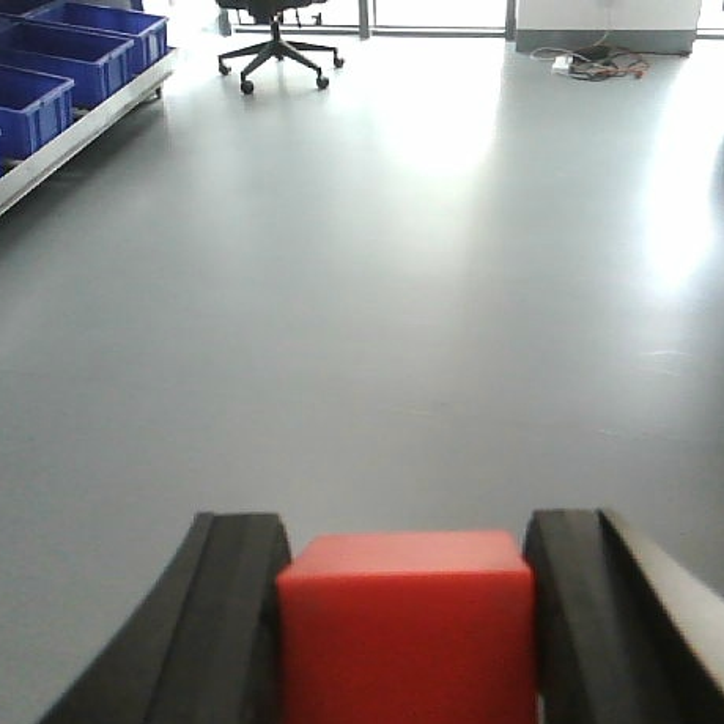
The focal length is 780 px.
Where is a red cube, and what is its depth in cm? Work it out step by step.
Location: (408, 657)
Opposite edges: (282, 643), (532, 643)
Span in pixels = 532 - 282 = 250 px
True span: about 3.1 cm
Depth = focal length * true span / span in pixels = 780 * 3.1 / 250 = 9.7 cm
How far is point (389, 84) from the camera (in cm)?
374.6
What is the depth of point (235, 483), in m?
1.56
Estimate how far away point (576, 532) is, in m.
0.11
